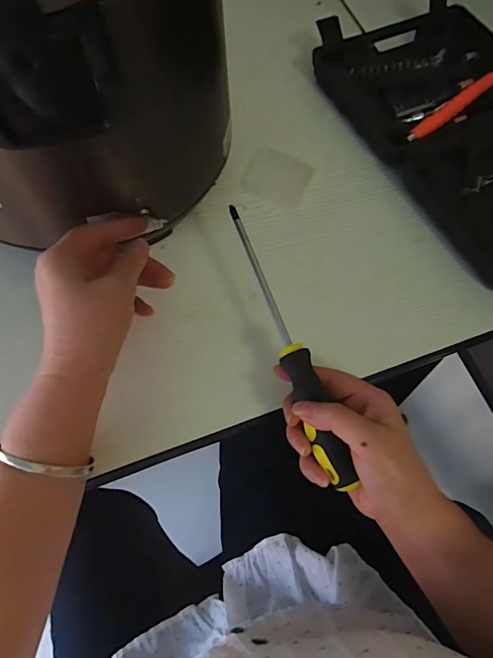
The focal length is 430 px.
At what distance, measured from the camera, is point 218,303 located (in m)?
0.386

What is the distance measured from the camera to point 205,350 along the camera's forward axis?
1.197 ft

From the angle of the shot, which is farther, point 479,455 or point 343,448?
point 479,455

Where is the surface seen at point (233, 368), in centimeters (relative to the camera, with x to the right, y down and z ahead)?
(-0.9, 3.4, 35.6)

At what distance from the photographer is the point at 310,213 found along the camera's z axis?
1.383 ft

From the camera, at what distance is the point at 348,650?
0.236 metres

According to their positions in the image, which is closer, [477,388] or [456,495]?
[477,388]

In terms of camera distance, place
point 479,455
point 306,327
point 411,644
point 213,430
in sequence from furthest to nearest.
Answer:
1. point 479,455
2. point 306,327
3. point 213,430
4. point 411,644

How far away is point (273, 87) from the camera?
0.508m

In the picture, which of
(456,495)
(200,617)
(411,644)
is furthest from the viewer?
(456,495)

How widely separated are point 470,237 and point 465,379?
0.214 m

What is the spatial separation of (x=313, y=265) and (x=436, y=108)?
0.781 feet

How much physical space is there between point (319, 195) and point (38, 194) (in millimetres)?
243

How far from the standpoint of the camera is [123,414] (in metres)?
0.332

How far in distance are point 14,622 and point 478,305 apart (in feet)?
1.357

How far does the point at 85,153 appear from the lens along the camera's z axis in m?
0.365

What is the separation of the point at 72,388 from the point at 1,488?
2.68 inches

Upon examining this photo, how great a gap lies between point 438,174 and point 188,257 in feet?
0.817

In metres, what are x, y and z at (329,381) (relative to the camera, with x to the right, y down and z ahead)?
(0.061, 0.039, 0.306)

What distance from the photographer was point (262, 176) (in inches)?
17.54

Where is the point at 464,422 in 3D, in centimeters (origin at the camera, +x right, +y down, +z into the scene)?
(29.3, 12.6, 53.8)

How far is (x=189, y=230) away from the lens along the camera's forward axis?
0.421 meters

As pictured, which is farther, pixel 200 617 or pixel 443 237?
pixel 200 617
